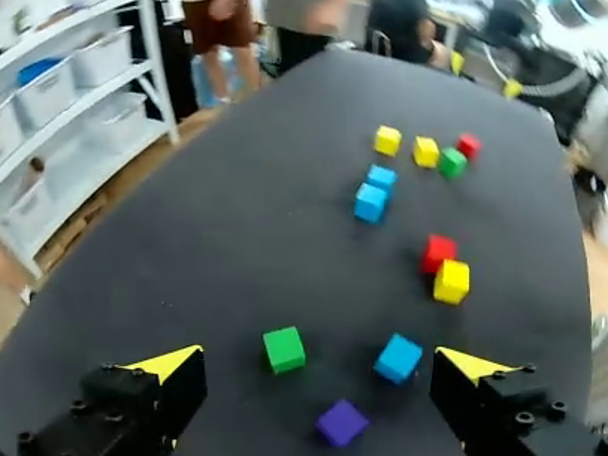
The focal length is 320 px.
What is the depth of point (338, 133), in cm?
51.6
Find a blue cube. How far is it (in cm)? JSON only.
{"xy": [398, 361], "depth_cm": 25.0}
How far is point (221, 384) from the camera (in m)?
0.258
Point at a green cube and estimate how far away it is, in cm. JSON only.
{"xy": [284, 346], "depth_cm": 25.8}
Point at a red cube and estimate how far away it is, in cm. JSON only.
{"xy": [441, 248], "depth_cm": 32.8}
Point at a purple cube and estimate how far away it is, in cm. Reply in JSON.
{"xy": [341, 423], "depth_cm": 21.5}
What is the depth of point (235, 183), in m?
0.429
